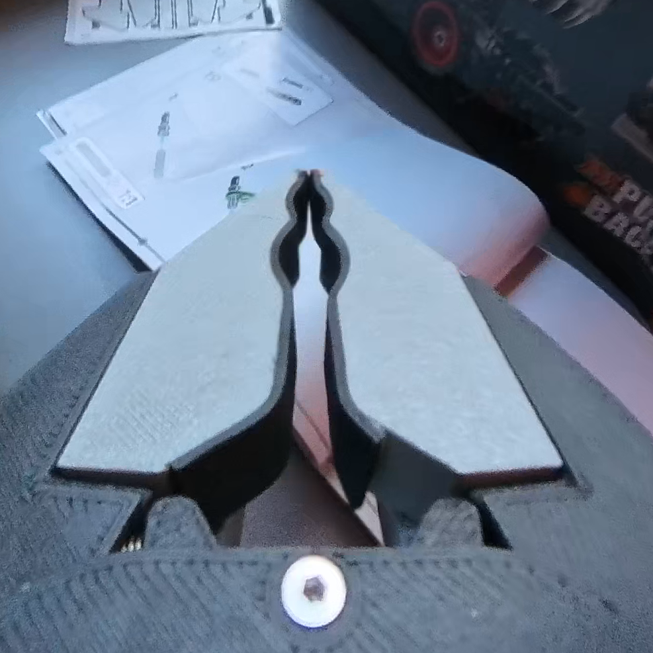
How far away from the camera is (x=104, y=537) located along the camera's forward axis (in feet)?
0.204

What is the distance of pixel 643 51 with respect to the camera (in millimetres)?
151

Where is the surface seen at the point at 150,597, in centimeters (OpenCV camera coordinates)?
(-1.6, 2.4, 5.5)

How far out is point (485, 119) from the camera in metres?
0.220

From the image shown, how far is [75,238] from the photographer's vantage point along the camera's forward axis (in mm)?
207

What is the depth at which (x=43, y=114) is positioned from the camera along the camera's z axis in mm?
225

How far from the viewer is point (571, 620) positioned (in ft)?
0.180

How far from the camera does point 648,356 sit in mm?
209

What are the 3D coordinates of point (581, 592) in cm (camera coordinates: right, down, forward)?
(2.4, 2.4, 5.7)

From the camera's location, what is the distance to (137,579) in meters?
0.056

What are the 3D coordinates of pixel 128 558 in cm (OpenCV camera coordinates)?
(-2.0, 2.1, 5.7)

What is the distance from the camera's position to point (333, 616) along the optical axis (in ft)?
0.185
